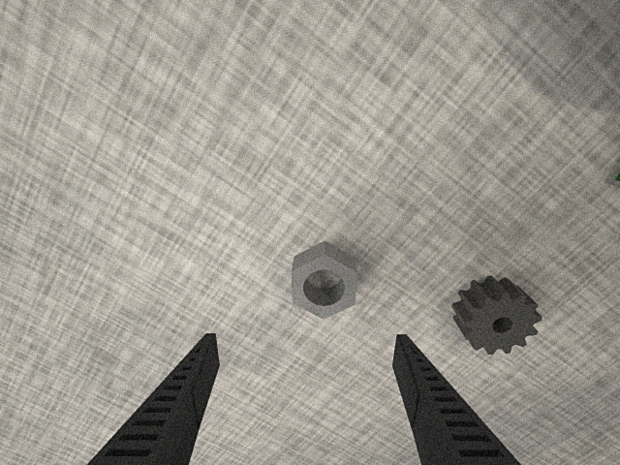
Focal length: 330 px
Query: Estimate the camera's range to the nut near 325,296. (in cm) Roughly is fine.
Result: Its depth is about 21 centimeters.
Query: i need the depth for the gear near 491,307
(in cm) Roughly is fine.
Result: Maybe 20 centimeters.
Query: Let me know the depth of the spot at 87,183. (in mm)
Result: Roughly 199 millimeters from the viewpoint.
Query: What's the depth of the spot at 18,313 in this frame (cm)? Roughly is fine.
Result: Looks like 24 centimeters.
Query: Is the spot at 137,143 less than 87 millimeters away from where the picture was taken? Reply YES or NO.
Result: NO
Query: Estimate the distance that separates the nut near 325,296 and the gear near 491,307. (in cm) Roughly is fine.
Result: About 10 centimeters.
